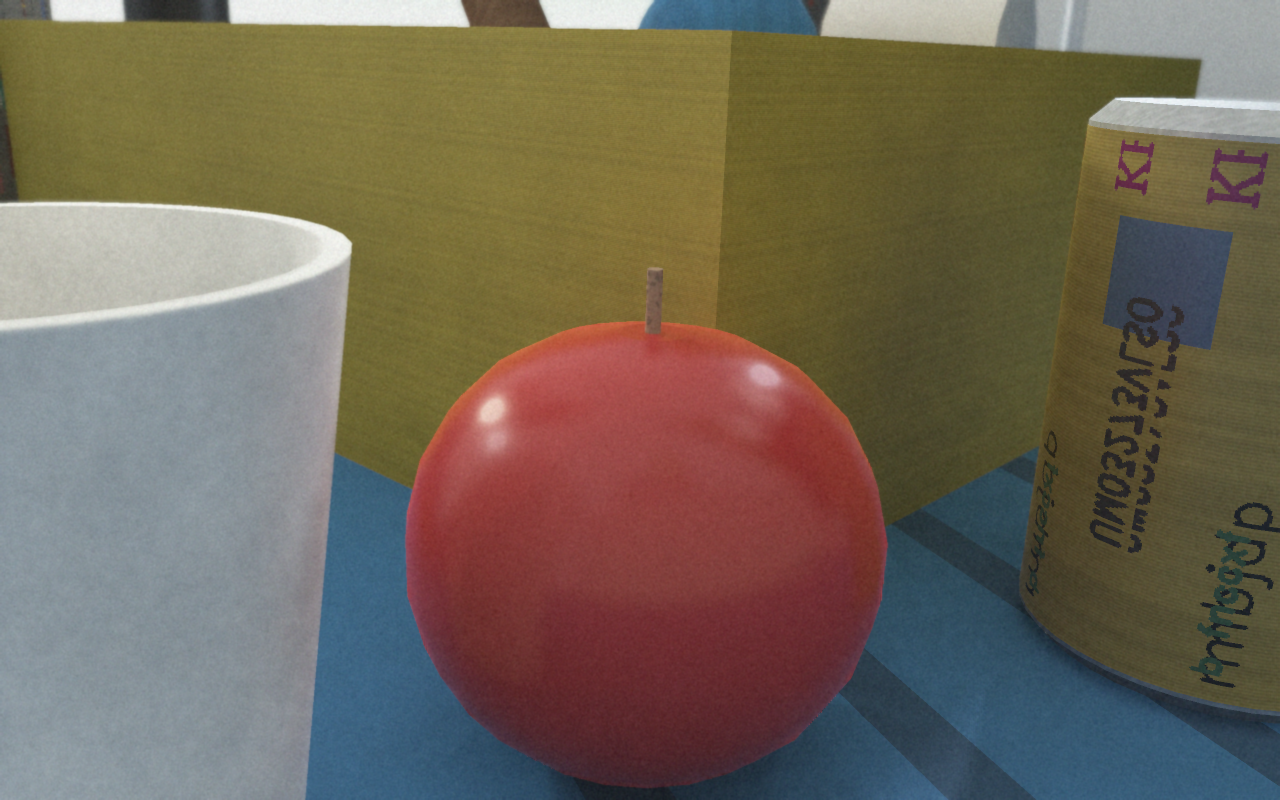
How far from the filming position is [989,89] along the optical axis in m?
0.274

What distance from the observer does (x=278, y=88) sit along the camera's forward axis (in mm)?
307

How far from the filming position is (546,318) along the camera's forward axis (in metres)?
0.248

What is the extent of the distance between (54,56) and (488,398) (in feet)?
1.102

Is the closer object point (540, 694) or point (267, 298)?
point (267, 298)

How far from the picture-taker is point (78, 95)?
40.1cm

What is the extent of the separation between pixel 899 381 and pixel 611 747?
0.147 metres

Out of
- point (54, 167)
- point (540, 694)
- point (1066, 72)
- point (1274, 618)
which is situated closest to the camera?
point (540, 694)

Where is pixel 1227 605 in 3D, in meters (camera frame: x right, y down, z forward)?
(0.105, 0.037, 0.198)

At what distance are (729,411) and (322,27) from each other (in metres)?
0.188

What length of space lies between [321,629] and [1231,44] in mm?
4705

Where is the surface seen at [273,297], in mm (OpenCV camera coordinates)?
(-35, -10, 106)

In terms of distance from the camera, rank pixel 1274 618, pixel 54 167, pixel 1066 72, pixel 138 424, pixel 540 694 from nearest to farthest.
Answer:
pixel 138 424, pixel 540 694, pixel 1274 618, pixel 1066 72, pixel 54 167

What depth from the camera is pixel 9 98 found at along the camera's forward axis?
17.69 inches

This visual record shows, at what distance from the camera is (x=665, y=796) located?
0.180 m

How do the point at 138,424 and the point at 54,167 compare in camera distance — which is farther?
the point at 54,167

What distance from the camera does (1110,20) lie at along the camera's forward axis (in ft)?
15.185

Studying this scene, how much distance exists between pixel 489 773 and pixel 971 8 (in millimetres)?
393

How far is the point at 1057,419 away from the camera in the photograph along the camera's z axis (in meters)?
0.223

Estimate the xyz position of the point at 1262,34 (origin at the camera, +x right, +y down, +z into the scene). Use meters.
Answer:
(2.256, -1.325, 3.990)

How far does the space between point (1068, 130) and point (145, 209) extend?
0.254m

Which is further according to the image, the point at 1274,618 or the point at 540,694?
the point at 1274,618

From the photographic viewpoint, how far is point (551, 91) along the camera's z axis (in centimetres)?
23.3
